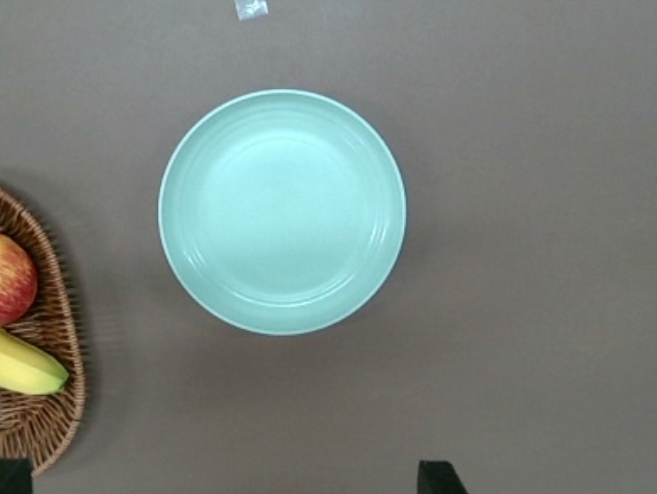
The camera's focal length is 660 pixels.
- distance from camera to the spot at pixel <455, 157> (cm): 54.3
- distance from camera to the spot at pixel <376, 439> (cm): 58.7
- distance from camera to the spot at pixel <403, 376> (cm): 57.7
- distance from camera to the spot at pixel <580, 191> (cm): 55.8
